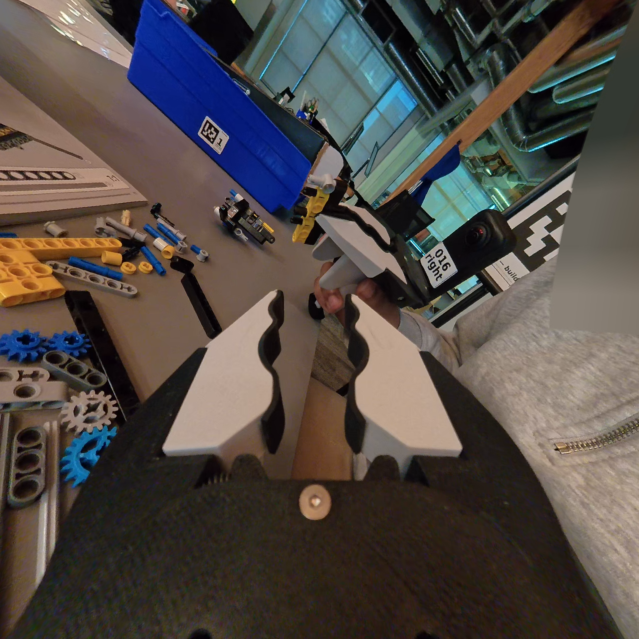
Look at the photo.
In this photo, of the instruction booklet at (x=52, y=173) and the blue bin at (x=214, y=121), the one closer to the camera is the instruction booklet.
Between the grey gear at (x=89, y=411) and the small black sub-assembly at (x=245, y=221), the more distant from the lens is the small black sub-assembly.
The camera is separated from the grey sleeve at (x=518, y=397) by 218mm.
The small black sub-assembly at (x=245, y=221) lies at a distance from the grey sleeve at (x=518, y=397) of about 321mm.
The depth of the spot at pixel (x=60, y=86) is 251mm.
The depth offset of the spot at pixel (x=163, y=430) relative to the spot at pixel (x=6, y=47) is -163mm.
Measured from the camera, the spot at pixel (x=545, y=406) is 200mm away.
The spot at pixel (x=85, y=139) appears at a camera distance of 225mm.
